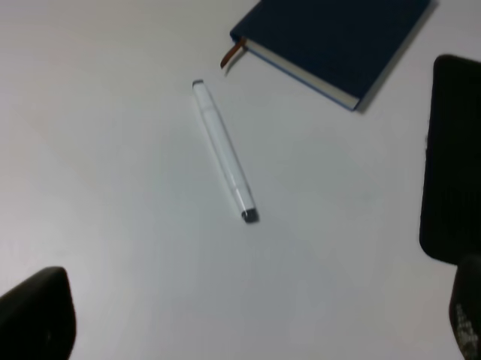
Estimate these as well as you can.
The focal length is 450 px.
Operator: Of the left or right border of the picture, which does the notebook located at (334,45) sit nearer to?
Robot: right
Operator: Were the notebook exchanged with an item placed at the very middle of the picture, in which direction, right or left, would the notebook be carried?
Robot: left
